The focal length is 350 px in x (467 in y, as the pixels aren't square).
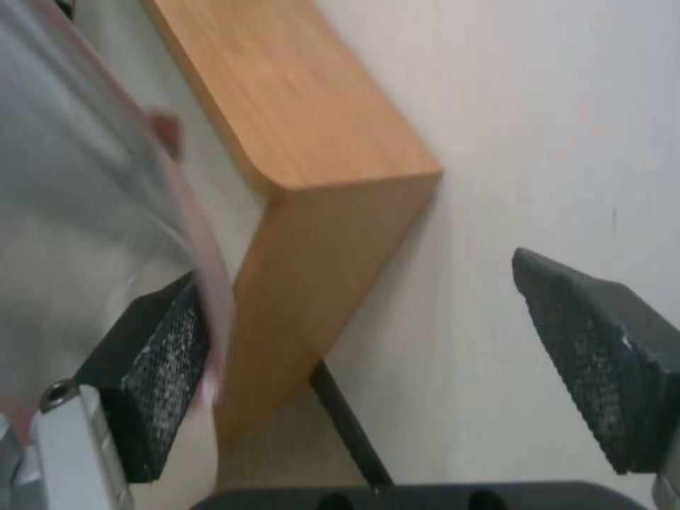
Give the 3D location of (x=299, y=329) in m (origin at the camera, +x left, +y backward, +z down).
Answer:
(0.059, -0.479, 0.078)

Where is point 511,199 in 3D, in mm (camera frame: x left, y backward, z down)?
(-226, -454, -56)

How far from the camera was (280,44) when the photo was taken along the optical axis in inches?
15.64

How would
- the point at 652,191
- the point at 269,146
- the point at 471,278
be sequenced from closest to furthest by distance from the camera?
1. the point at 269,146
2. the point at 652,191
3. the point at 471,278

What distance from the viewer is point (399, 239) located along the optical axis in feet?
1.773

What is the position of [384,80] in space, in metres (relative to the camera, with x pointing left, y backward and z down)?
(-0.067, -0.535, -0.205)

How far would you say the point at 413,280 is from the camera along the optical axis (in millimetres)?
559

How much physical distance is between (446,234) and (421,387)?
0.665 ft

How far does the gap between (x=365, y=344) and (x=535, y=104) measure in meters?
0.393

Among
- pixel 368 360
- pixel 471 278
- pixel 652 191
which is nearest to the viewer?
pixel 652 191

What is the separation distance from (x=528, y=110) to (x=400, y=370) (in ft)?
1.176

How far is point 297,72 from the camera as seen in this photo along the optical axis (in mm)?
382

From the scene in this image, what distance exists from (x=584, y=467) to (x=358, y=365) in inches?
14.12

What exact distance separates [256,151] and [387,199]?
189mm

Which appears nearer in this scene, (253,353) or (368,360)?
(253,353)

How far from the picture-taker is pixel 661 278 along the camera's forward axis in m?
0.374

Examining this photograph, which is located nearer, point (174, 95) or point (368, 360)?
point (174, 95)

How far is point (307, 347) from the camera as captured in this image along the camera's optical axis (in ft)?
1.825

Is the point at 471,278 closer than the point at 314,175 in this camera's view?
No

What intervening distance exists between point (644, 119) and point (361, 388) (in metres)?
0.509

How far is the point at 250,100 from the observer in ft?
0.970

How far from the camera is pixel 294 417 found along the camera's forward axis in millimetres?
671

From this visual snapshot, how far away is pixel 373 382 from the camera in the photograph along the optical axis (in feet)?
2.097
